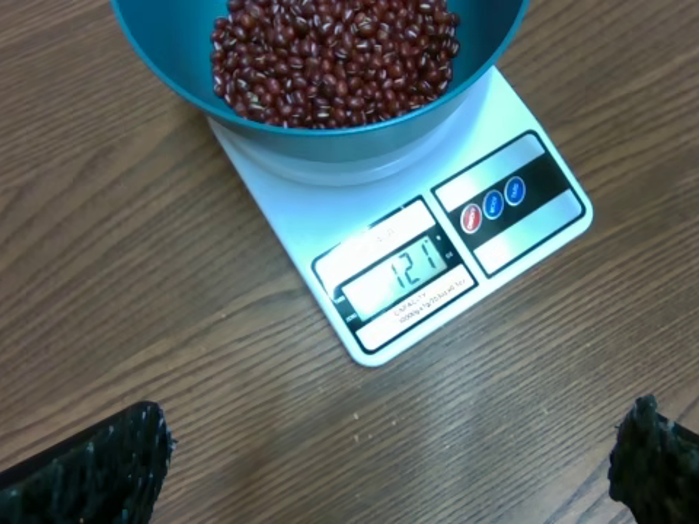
Would lining up on the scale located at x=545, y=219 mean heading right?
Yes

how far forward along the gripper's pointing direction is the scale located at x=545, y=219 relative to the finger tips
Use inches. Number only.
6.5

